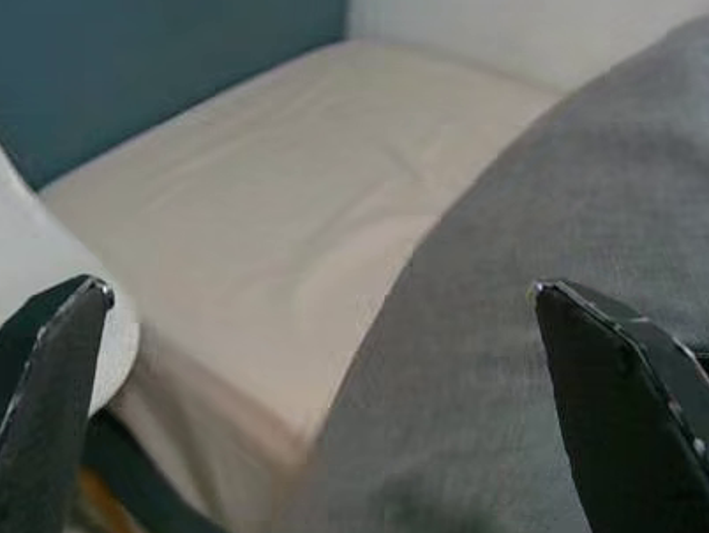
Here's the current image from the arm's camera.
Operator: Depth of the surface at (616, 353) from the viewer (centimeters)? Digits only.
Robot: 9.3
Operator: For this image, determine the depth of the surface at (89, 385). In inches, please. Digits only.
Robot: 4.0
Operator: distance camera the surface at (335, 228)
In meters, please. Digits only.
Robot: 0.889
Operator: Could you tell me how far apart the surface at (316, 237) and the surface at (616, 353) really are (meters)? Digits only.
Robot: 0.785
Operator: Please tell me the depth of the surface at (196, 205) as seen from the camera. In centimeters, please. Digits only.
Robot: 89.4
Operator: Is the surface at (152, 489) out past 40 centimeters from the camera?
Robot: yes
